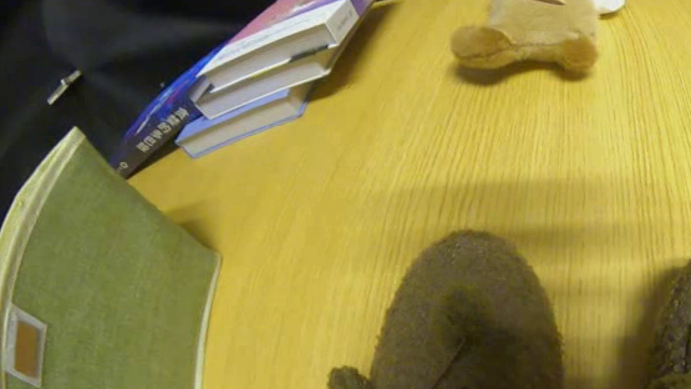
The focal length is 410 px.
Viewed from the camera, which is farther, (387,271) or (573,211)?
(387,271)

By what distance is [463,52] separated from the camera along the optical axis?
30.5cm

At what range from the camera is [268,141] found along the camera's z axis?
422 mm

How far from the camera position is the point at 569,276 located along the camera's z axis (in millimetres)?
184

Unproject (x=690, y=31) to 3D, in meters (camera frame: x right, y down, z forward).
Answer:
(0.303, -0.216, 0.275)

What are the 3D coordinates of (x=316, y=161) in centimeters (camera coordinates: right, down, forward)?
(-2.6, -3.2, 35.4)

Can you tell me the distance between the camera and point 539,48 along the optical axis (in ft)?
0.92

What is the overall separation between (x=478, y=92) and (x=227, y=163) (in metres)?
0.27

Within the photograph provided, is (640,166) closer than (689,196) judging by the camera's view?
No

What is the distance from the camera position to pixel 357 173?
12.45 inches

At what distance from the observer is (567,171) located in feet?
0.75

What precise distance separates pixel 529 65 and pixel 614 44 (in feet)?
0.29

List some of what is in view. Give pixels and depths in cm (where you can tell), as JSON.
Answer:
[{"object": "tan plush toy", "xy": [538, 13], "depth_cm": 28.0}, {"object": "green storage box", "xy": [102, 355]}, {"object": "round wooden table", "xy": [675, 168], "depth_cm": 19.2}]

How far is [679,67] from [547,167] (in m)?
0.18

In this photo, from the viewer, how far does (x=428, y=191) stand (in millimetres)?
270

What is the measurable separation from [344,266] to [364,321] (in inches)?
1.84

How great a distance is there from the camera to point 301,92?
424 mm

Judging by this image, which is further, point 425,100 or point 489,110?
point 425,100
